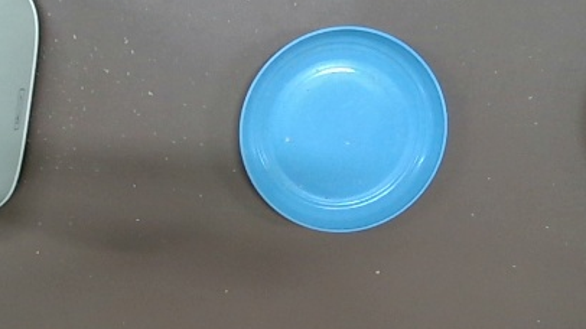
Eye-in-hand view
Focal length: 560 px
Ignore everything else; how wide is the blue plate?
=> 19.8 cm
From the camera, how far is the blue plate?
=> 54.3 cm
